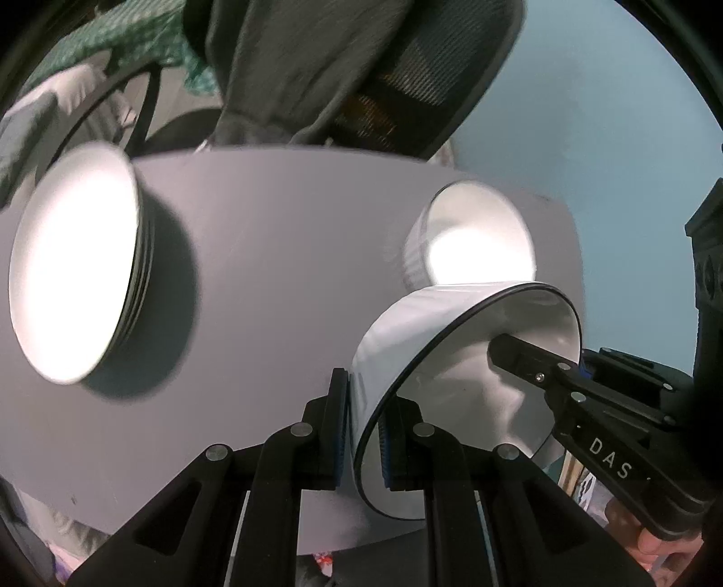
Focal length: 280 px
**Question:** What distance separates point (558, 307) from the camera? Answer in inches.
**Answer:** ~4.3 in

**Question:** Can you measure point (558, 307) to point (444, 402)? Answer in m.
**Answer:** ~0.079 m

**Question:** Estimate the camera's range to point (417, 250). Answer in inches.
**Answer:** ~7.8 in

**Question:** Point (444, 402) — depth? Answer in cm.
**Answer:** ~14.1 cm

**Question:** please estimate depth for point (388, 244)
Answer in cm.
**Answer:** ~21.7 cm

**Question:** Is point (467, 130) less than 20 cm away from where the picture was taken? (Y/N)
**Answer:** N

